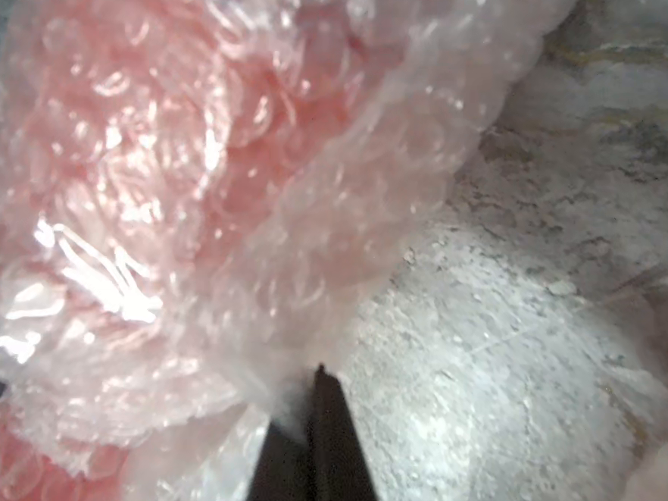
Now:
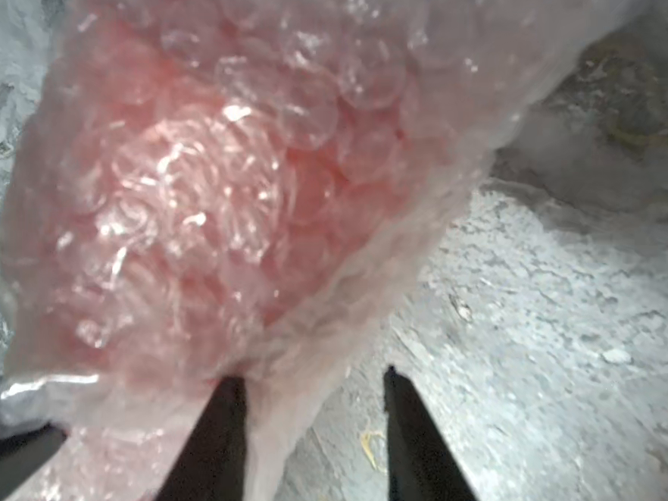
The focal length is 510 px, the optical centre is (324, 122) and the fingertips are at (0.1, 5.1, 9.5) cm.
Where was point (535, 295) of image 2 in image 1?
[479, 230]
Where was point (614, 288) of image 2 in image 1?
[558, 216]
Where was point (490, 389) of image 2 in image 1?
[435, 333]
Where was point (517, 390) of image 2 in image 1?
[463, 332]
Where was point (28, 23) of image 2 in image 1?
out of view
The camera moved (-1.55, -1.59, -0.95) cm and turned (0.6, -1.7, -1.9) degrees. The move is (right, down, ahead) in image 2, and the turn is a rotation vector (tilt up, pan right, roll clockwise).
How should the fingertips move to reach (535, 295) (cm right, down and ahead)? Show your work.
Same point in image 1: (479, 230)
Lens distortion: small, but non-square pixels can throw off triangulation
Estimated depth ≈ 14.4 cm
Right of the camera ≈ 6.0 cm
Down from the camera ≈ 4.6 cm
Offset = (right, down, depth) - fingertips = (6.0, 4.6, 14.4) - (0.1, 5.1, 9.5) = (5.9, -0.5, 4.9) cm
Would the fingertips close on that exact spot? no
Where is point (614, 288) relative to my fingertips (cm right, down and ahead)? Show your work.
Same point in image 1: (558, 216)
Lens distortion: small, but non-square pixels can throw off triangulation
Estimated depth ≈ 13.6 cm
Right of the camera ≈ 7.8 cm
Down from the camera ≈ 4.1 cm
Offset = (right, down, depth) - fingertips = (7.8, 4.1, 13.6) - (0.1, 5.1, 9.5) = (7.7, -1.0, 4.1) cm
Would the fingertips close on that exact spot? no
